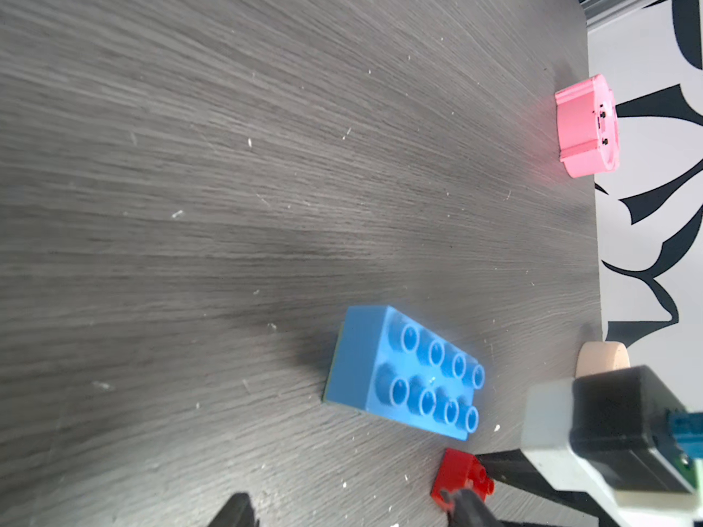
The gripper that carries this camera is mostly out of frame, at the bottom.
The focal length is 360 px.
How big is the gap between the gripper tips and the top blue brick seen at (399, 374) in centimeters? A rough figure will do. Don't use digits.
Four centimetres.
